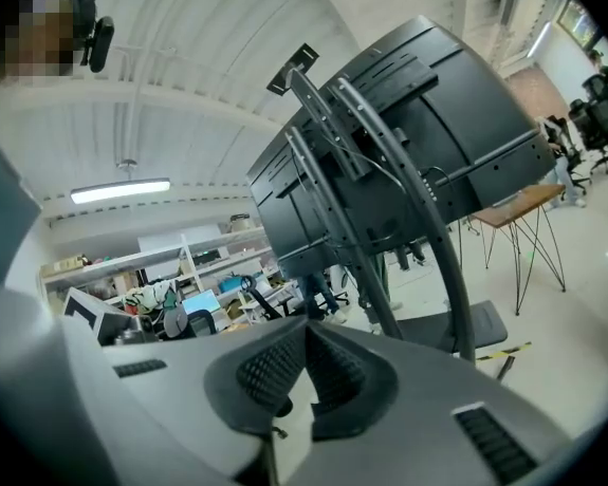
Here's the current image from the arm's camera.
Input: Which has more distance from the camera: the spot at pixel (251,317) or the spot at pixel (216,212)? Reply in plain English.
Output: As for the spot at pixel (216,212) and the spot at pixel (251,317), the farther away is the spot at pixel (216,212).
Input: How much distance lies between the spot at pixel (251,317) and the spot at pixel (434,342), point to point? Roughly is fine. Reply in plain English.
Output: Going straight from the spot at pixel (251,317) to the spot at pixel (434,342) covers 2.2 m.
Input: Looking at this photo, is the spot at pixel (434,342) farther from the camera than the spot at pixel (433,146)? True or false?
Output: True.
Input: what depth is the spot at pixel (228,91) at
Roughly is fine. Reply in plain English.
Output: By my estimate, the spot at pixel (228,91) is 1.2 m from the camera.
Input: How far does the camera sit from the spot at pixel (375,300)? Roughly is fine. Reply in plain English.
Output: The z-distance from the camera to the spot at pixel (375,300) is 0.4 m.
